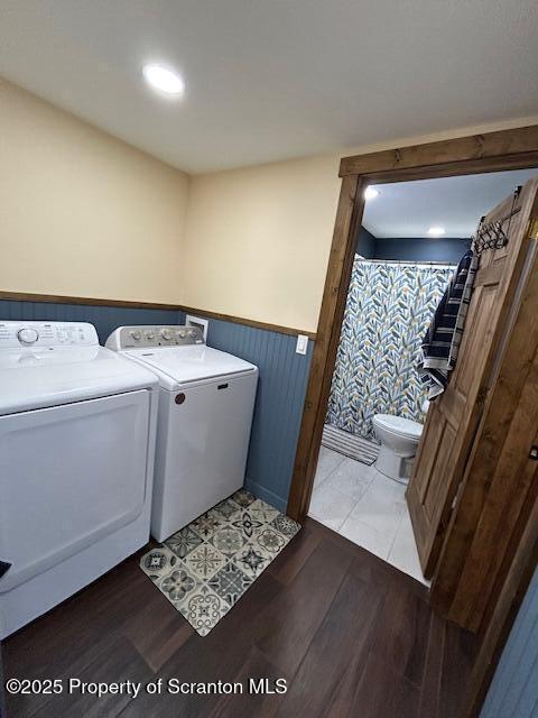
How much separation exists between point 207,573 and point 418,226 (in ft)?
10.7

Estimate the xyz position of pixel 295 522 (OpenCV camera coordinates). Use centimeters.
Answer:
(17, 104, 193)

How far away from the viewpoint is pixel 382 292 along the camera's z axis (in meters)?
3.07

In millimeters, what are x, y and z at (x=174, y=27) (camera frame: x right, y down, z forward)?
(-303, -1060, 970)

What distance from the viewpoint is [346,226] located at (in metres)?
1.60

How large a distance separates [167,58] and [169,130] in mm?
564

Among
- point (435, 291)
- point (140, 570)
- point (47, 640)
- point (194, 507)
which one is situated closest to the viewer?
point (47, 640)

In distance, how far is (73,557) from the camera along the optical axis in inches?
49.8

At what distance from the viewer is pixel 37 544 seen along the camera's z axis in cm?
112

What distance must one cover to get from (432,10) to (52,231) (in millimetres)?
1877

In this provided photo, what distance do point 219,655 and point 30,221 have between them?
86.7 inches

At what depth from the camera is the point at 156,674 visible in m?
1.10

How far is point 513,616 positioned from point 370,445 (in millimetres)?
2437

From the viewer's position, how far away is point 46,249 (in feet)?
5.54

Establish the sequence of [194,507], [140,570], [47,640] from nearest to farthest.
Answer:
[47,640]
[140,570]
[194,507]

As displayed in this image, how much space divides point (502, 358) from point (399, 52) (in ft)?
3.70

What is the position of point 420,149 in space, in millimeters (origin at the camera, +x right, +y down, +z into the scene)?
(685, -942, 1366)

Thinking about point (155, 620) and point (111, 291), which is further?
point (111, 291)

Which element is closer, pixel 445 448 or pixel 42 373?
pixel 42 373

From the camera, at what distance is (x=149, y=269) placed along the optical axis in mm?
2209

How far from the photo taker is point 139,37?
3.38ft

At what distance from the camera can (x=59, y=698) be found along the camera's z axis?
1.00 metres

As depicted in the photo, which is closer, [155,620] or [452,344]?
[155,620]
